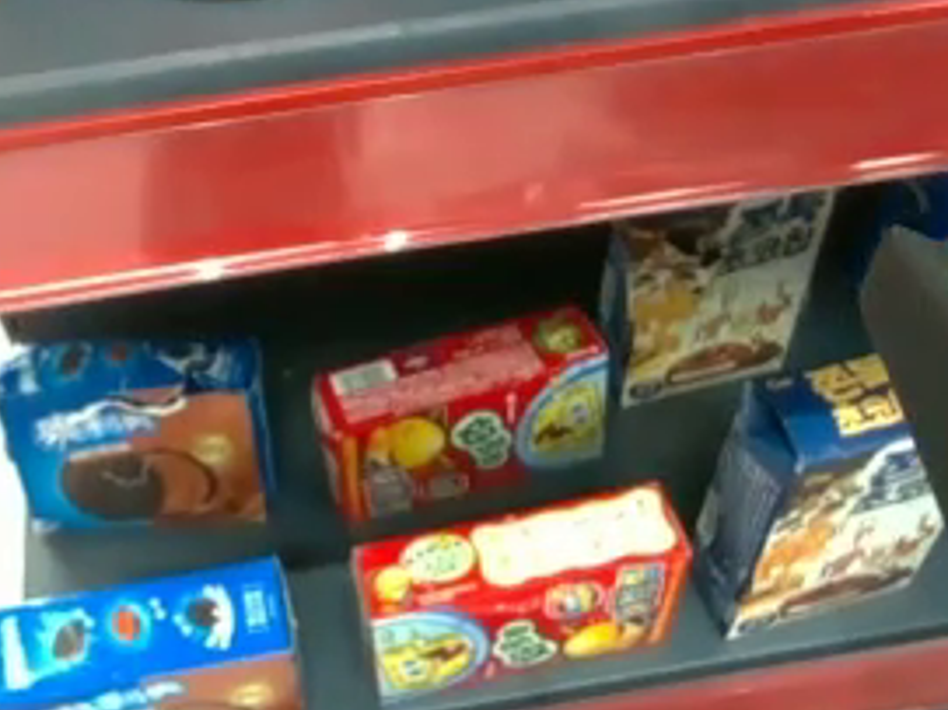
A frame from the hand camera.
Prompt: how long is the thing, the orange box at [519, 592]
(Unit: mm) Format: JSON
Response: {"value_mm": 151}

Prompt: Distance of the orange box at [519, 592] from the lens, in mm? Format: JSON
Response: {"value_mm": 524}

